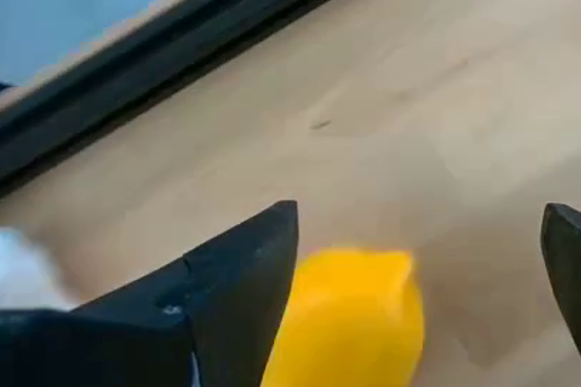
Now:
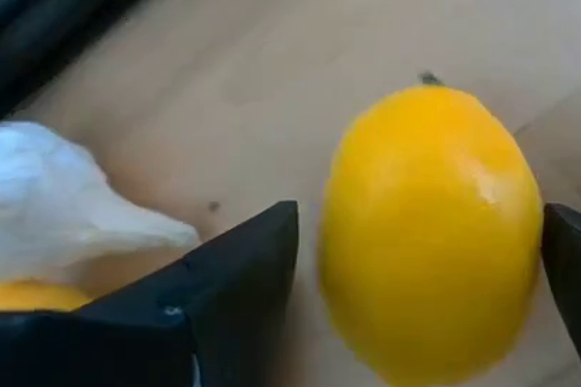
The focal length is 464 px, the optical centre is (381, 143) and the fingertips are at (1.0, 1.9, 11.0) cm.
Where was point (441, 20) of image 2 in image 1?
[350, 169]
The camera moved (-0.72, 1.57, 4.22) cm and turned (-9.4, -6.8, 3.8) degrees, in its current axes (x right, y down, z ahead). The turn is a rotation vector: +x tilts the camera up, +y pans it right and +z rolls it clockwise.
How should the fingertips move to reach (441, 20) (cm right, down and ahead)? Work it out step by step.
Same point in image 1: (350, 169)
Lens distortion: small
With the camera's turn undone = (350, 169) rotated by (9.4, 6.8, -3.8) degrees = (404, 93)
Shift in y = 93 - 20 = 73 px
Pixels from centre = 93 - 143 = -50 px
Depth = (focal length · move down - pixels from centre · move ahead) / shift = (464 · 1.57 - (-50) · 4.22) / 73 = (728.48 - (-211)) / 73 = 939.48 / 73 = 12.9 cm
Right of the camera = (x - centre x) · depth / focal length = (441 - 381) · 12.9 / 464 = 1.7 cm
Down from the camera = (y - centre y) · depth / focal length = (20 - 143) · 12.9 / 464 = -3.4 cm
From the fingertips = (right, down, depth) - fingertips = (1.7, -3.4, 12.9) - (1.0, 1.9, 11.0) = (0.7, -5.3, 1.9) cm
If I closed now, would that point be between the fingertips? no
